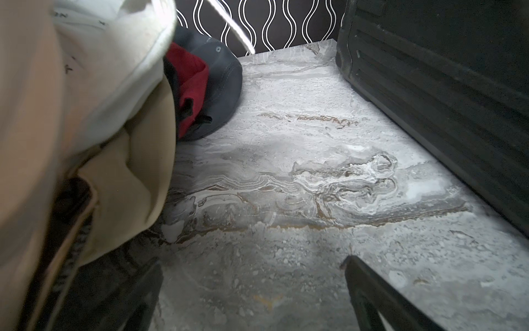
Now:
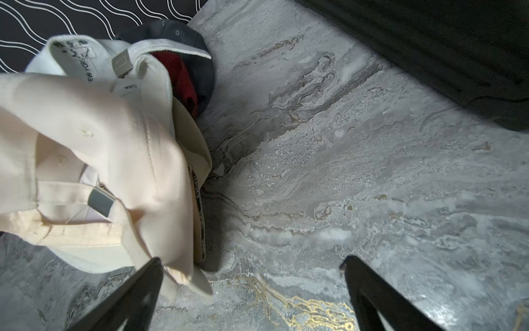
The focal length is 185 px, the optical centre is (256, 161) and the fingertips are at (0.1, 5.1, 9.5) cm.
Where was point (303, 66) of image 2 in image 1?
[351, 153]
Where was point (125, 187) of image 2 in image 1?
out of view
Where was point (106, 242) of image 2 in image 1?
out of view
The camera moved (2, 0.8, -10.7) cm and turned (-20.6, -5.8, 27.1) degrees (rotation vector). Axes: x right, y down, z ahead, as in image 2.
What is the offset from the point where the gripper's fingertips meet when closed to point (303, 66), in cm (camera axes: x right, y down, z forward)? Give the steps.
Match in image 1: (351, 153)
Lens distortion: small
Corrected for the turn = (351, 153) rotated by (20.6, 5.8, -27.1) degrees = (356, 23)
Shift in x = 356 - 303 = 53 px
Pixels from centre = 356 - 256 = 100 px
Depth = (focal length * move right - pixels from centre * move ahead) / shift = (185 * 2 - 100 * (-10.7)) / 53 = (370 - (-1070)) / 53 = 1440 / 53 = 27.2 cm
Right of the camera ≈ 6.9 cm
Down from the camera ≈ -13.1 cm
Offset = (right, down, depth) - fingertips = (6.9, -13.1, 27.2) - (0.1, 5.1, 9.5) = (6.8, -18.2, 17.7) cm
Would closing now pinch that exact spot? no
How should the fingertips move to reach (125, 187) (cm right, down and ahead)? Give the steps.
Match in image 1: out of view, so can't triangulate
Estimated depth ≈ 15.4 cm
Right of the camera ≈ -10.9 cm
Down from the camera ≈ 2.0 cm
Offset = (right, down, depth) - fingertips = (-10.9, 2.0, 15.4) - (0.1, 5.1, 9.5) = (-11.0, -3.1, 5.9) cm
Would closing now pinch that exact spot? no
